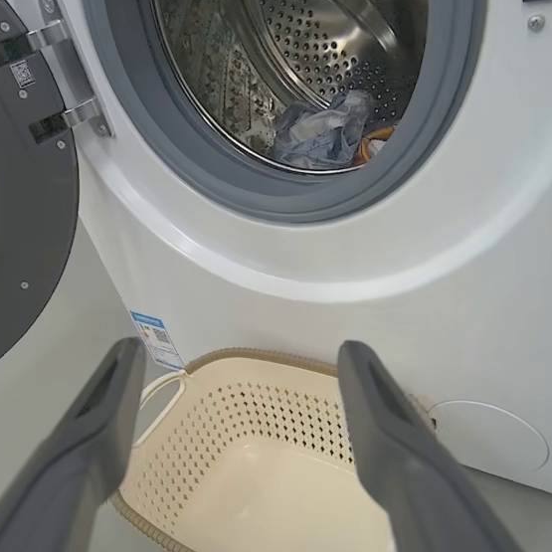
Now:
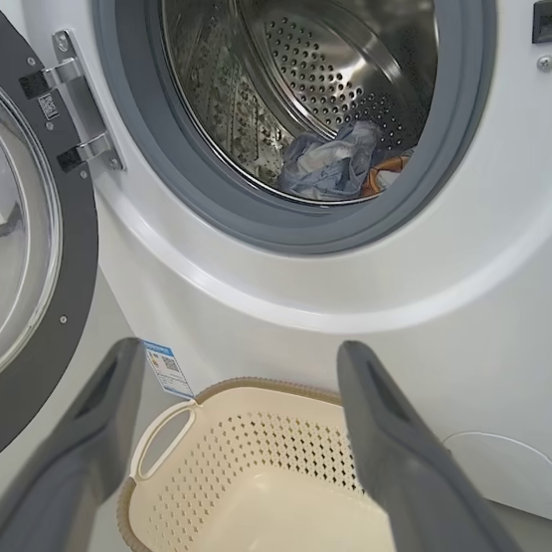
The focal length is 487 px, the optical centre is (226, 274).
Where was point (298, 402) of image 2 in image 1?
[287, 371]
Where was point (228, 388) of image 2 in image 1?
[217, 358]
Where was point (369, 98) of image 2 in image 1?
[364, 68]
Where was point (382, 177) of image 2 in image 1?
[373, 146]
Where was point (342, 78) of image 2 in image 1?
[337, 46]
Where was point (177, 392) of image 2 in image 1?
[167, 364]
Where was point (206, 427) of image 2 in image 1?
[196, 397]
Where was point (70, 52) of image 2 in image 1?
[56, 13]
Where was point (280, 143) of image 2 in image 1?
[273, 114]
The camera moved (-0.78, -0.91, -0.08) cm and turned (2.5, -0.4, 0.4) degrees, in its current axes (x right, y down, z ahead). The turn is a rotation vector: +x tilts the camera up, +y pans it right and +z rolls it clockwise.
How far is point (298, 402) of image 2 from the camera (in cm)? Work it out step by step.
Match in image 1: (287, 371)
Lens distortion: small
Corrected for the turn = (287, 371) rotated by (-2.5, 0.4, -0.4) degrees = (292, 393)
Disparity in y = 393 - 402 = -9 px, too small to triangulate
Estimated depth ≈ 51.4 cm
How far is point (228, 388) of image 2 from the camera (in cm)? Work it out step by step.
Match in image 1: (217, 358)
Lens distortion: small
Corrected for the turn = (217, 358) rotated by (-2.5, 0.4, -0.4) degrees = (221, 380)
Disparity in y = 380 - 388 = -8 px, too small to triangulate
Estimated depth ≈ 54.7 cm
